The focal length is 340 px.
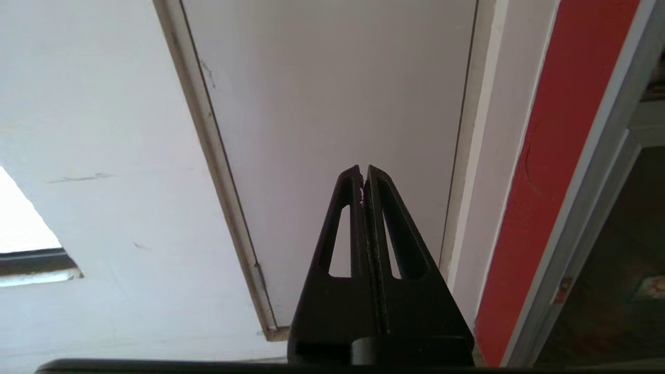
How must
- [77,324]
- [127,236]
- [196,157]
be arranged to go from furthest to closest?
[77,324], [127,236], [196,157]

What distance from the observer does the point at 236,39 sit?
606 millimetres

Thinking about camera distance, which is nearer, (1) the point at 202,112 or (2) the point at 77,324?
(1) the point at 202,112

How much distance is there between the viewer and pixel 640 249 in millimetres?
630

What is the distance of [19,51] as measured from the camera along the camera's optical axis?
0.580 m

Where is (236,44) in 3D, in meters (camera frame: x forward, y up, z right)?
(0.610, 0.265, -0.172)

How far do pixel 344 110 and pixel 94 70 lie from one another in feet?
1.506

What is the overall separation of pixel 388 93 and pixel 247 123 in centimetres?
29.1

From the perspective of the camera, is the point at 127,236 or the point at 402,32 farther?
the point at 127,236

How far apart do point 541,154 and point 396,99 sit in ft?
0.951

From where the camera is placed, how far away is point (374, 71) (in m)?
0.646

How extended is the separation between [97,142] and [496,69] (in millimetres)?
780

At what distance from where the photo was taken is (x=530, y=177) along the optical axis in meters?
0.671

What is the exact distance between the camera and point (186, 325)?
3.345 ft

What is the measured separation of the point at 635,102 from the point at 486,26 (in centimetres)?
26.3

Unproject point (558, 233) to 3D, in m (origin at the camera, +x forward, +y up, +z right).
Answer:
(0.597, -0.074, 0.402)

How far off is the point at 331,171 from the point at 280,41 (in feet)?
0.943

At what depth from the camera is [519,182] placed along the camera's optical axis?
2.333 ft

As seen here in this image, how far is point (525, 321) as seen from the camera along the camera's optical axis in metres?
0.742

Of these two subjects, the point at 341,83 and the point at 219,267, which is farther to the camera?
the point at 219,267

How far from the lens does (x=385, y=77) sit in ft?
2.138

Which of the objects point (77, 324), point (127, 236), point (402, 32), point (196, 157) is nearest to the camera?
point (402, 32)

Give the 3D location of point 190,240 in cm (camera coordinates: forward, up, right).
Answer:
(83.2, -11.9, -34.5)
